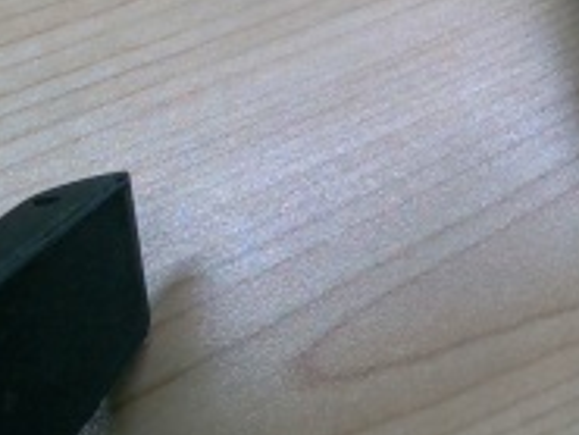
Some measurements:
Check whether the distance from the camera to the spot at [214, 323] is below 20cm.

yes

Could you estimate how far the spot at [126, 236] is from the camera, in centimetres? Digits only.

8.5

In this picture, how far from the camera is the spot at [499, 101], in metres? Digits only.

0.107

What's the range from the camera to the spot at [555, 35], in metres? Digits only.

0.110

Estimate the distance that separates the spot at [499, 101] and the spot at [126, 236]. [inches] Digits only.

2.4

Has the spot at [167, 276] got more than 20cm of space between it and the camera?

no

